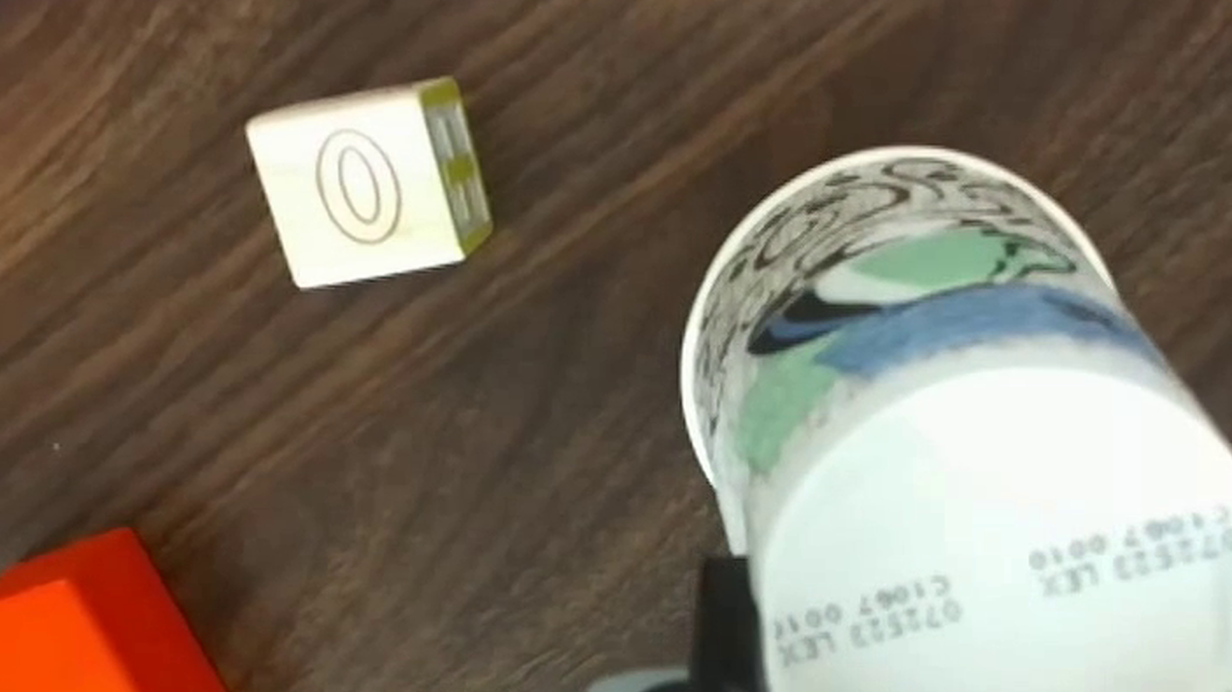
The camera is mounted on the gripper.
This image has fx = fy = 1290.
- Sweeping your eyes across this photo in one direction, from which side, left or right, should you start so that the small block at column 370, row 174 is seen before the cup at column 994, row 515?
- Left
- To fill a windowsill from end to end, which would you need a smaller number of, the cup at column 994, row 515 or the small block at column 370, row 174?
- The cup
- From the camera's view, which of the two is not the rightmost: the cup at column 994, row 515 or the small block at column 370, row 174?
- The small block
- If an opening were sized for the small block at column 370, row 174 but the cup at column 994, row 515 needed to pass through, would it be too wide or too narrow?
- Too narrow
